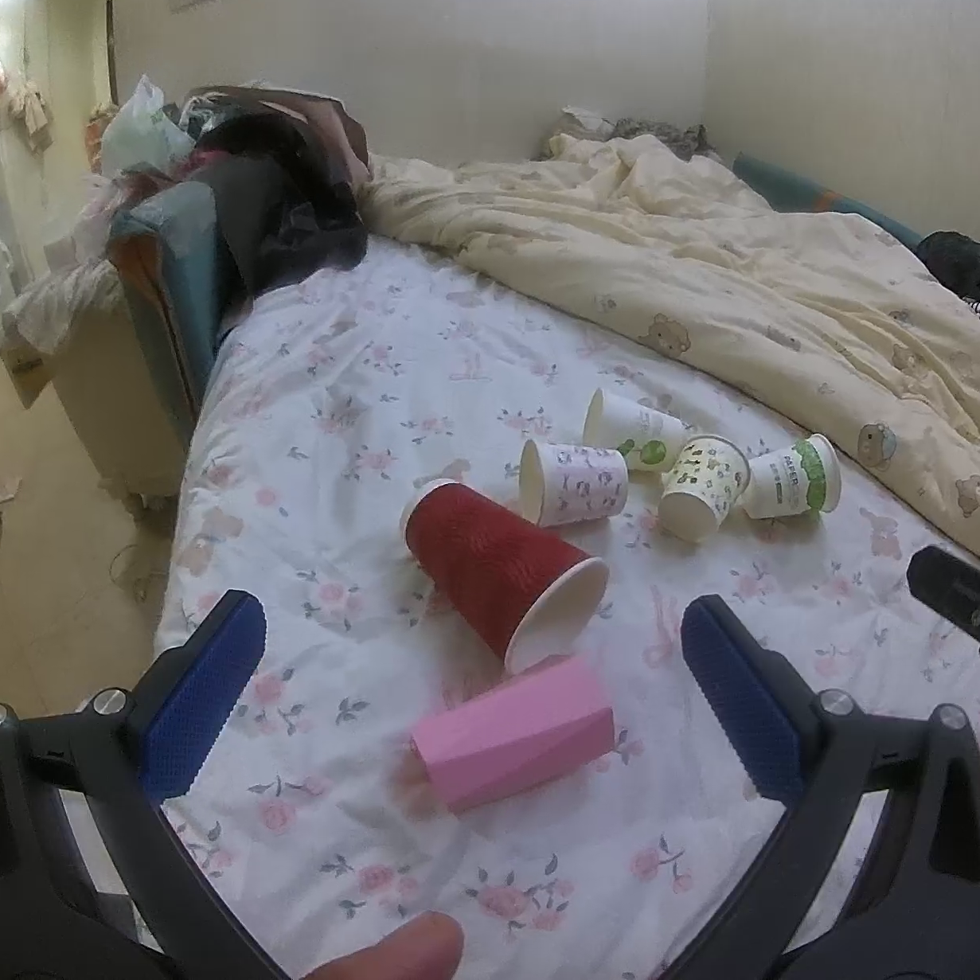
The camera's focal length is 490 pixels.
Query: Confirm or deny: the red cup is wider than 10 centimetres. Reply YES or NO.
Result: NO
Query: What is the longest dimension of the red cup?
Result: 13.4 centimetres
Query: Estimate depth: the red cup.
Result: 25.2 centimetres
